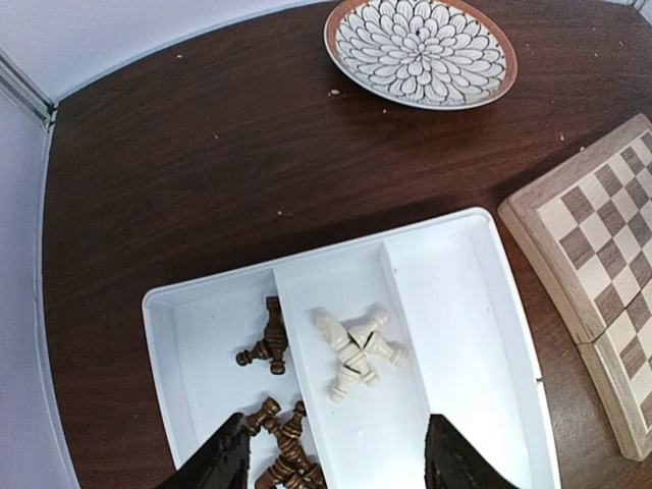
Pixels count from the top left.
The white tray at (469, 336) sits 25.0 centimeters from the camera.
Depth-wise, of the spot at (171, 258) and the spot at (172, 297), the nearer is the spot at (172, 297).
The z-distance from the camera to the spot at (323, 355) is 25.0 centimeters.
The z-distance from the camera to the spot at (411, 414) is 23.6 centimeters.
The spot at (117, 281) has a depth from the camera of 27.4 centimeters.
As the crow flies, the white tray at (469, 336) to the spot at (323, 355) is 11.4 centimeters.
